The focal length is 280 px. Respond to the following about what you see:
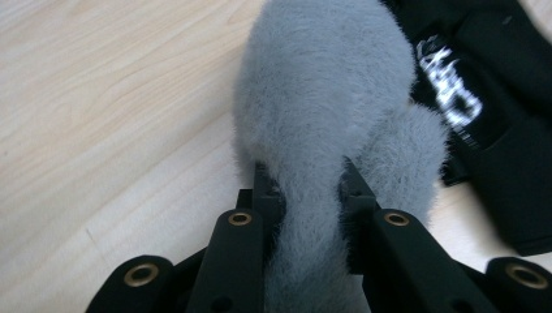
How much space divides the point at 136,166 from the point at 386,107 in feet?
0.39

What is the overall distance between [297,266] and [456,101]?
116 millimetres

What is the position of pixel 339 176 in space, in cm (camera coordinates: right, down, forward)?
(2.1, 0.7, 9.1)

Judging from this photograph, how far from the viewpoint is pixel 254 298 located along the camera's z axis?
4.9cm

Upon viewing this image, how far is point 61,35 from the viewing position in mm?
167

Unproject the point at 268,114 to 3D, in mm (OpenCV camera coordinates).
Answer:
(-2, -14, 93)

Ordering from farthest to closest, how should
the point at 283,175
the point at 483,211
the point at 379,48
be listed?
1. the point at 483,211
2. the point at 379,48
3. the point at 283,175

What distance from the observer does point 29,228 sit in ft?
0.42

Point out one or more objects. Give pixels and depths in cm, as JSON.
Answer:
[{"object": "grey fluffy mitten", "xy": [326, 98], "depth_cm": 9.1}]

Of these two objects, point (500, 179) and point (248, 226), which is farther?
point (500, 179)

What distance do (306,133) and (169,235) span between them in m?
0.08

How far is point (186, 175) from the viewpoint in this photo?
0.455 ft

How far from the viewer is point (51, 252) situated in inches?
4.96

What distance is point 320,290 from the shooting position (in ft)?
0.27

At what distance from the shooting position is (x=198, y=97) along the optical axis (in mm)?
154

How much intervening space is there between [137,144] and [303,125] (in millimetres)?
97

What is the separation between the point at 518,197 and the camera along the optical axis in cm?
12.1

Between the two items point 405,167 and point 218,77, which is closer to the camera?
point 405,167
